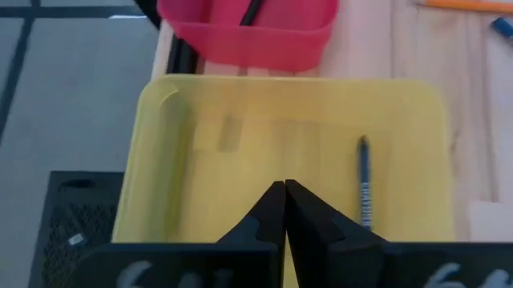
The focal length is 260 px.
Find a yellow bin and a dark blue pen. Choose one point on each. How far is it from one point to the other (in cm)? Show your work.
Yellow bin: at (234, 133), depth ≈ 22.6 cm
Dark blue pen: at (364, 153), depth ≈ 20.5 cm
Offset across the image ≈ 10.6 cm
Depth offset = 22.6 - 20.5 = 2.1 cm
Straight-line distance = √(offset across the image² + depth offset²) = √(10.6² + 2.1²) = 10.8 cm
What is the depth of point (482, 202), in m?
0.188
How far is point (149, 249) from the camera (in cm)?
3.5
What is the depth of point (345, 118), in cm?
21.2
